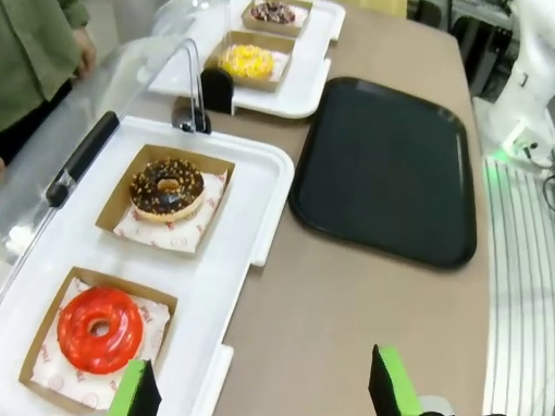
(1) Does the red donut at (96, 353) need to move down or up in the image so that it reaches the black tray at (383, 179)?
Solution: up
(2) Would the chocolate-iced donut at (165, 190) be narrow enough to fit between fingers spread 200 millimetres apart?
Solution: Yes.
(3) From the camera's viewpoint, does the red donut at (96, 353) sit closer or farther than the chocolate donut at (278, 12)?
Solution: closer
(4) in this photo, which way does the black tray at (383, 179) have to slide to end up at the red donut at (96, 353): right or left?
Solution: left
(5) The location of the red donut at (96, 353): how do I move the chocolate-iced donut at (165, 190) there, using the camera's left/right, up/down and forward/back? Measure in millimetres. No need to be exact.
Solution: left by 50, down by 172, back by 122
